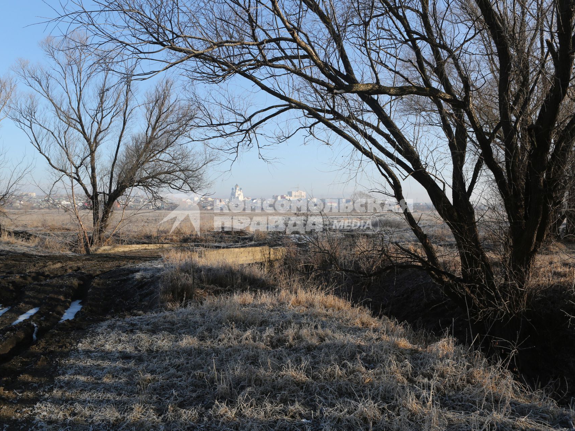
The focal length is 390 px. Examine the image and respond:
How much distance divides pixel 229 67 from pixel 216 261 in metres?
5.48

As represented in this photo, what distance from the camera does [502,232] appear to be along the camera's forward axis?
17.4 ft

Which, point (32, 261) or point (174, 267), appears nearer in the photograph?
point (174, 267)

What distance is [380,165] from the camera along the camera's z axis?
5404 millimetres

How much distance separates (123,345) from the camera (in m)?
4.55

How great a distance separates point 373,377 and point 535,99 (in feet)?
13.8

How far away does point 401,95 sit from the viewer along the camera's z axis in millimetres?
4506

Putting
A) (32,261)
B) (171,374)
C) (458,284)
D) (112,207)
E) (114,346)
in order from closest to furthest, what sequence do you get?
(171,374) → (114,346) → (458,284) → (32,261) → (112,207)

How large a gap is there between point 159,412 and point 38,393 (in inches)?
45.6

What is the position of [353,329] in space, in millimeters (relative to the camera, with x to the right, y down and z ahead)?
(822, 1429, 4864)

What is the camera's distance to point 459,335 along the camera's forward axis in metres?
6.13

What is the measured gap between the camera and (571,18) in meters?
4.18

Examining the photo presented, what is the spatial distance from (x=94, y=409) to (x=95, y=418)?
16cm

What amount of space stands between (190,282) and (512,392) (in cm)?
542

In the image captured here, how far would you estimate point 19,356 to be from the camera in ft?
13.7

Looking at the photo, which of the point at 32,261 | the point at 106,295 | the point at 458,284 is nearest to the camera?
the point at 458,284

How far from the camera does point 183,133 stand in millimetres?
7075

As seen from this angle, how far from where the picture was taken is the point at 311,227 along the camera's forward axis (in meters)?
25.3

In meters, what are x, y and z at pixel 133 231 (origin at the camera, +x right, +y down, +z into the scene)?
(-8.67, 0.88, 21.71)

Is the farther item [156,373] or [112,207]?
[112,207]

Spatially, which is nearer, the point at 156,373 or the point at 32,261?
the point at 156,373

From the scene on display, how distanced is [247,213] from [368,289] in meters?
33.4

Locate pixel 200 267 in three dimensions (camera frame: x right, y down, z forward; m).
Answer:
(-1.87, 1.12, 8.29)
